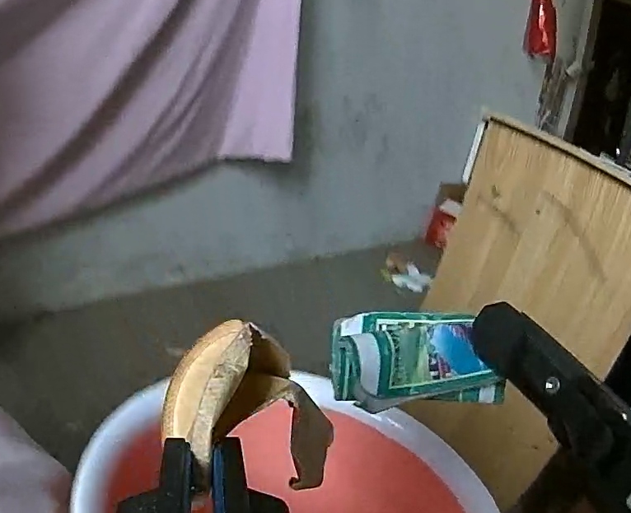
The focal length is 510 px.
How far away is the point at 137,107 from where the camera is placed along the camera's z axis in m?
1.01

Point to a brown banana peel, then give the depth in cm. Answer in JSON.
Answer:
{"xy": [233, 385], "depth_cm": 12.0}

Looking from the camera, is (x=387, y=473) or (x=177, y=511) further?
(x=387, y=473)

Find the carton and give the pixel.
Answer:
(414, 357)

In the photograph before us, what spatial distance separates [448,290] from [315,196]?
0.81m

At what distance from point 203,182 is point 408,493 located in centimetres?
110.2

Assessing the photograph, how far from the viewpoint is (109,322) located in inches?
47.80

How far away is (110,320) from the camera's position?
1215 millimetres

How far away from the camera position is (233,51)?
3.771 ft

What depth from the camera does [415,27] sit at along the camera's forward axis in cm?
171.2

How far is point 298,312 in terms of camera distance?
5.026 ft

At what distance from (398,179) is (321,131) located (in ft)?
1.88

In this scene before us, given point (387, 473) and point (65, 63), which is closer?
point (387, 473)

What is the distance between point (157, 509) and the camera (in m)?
0.08

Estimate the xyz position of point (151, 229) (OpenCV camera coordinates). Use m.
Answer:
(-0.419, -0.075, 1.263)

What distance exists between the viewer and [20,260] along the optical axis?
1004 millimetres

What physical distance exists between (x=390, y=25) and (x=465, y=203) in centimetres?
96.1

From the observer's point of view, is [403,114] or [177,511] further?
[403,114]

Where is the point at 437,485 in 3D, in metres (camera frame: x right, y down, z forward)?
(0.099, 0.166, 0.347)
